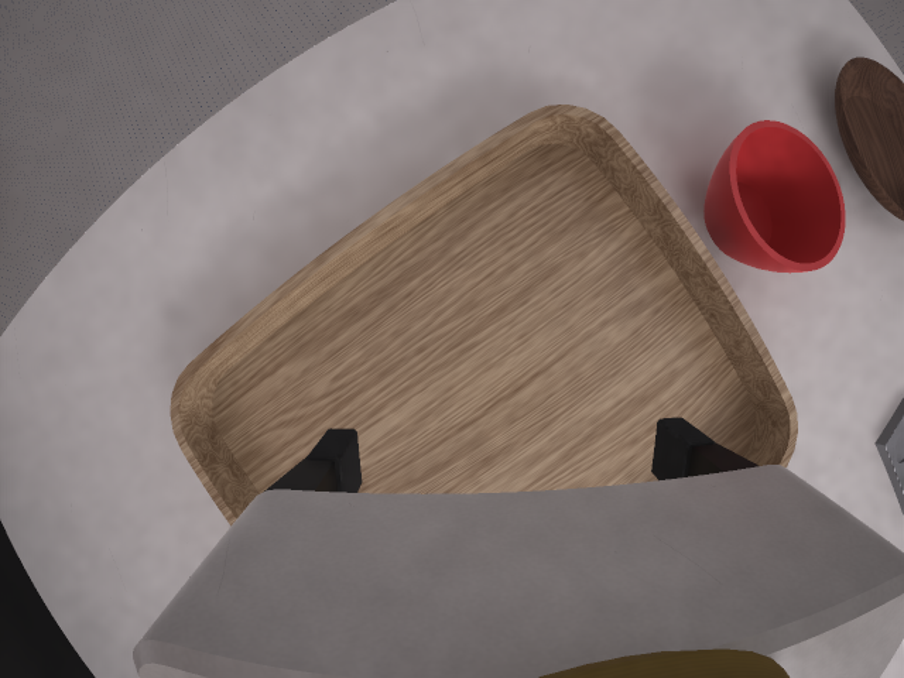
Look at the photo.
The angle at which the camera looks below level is 87 deg.
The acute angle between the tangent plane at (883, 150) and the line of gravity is 90 deg.
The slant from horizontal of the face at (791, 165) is 78 deg.
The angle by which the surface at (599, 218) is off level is 0 deg.
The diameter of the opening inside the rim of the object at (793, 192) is 0.073 m.
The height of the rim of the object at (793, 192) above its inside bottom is 0.052 m.
